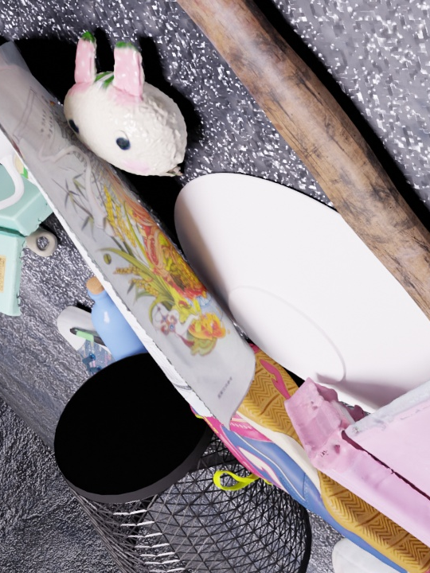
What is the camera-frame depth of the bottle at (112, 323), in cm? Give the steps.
Edge pixels: (87, 281), (136, 355)
True span across the line of sight ≈ 9.2 cm
Span in pixels = √((136 - 87)² + (355 - 281)²) = 89 px
Focal length ≈ 730 px
Distance = focal length · true span / span in pixels = 730 · 9.2 / 89 = 75.5 cm
